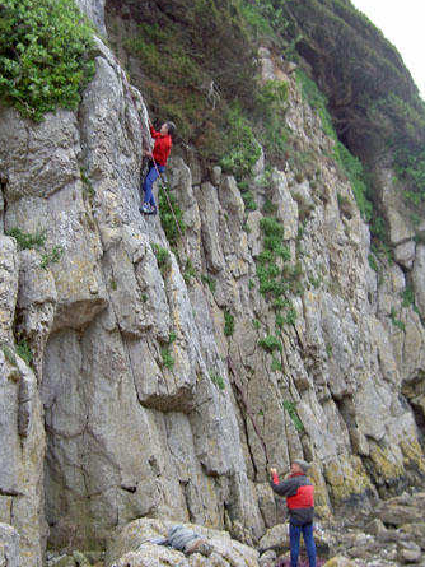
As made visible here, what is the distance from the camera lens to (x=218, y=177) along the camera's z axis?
17.9 meters

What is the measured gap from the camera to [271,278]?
17.4m

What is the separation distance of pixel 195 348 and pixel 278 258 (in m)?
5.68

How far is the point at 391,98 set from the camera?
88.0 feet

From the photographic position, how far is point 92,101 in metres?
13.0

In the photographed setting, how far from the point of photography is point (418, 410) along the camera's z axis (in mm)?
22674

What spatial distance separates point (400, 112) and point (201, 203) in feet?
43.4

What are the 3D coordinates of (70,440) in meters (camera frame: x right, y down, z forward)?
(-2.58, 2.85, 11.17)

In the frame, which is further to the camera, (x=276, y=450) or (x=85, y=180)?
(x=276, y=450)

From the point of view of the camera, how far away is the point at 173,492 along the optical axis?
11.3 m

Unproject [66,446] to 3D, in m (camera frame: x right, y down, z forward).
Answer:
(-2.65, 2.96, 11.15)

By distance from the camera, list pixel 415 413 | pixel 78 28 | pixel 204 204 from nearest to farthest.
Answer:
pixel 78 28 < pixel 204 204 < pixel 415 413

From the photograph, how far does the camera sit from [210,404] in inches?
504

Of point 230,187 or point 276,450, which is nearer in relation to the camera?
point 276,450

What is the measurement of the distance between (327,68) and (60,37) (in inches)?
666

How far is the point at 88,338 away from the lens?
1181 cm

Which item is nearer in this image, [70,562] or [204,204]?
[70,562]

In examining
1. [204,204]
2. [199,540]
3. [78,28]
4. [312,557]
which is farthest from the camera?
[204,204]

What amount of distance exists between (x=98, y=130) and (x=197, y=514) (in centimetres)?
791

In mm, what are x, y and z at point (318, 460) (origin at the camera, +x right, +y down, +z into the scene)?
(2599, 4339, 15303)

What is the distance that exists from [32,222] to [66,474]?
187 inches

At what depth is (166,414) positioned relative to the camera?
1225cm

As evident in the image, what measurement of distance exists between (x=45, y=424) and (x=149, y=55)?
438 inches
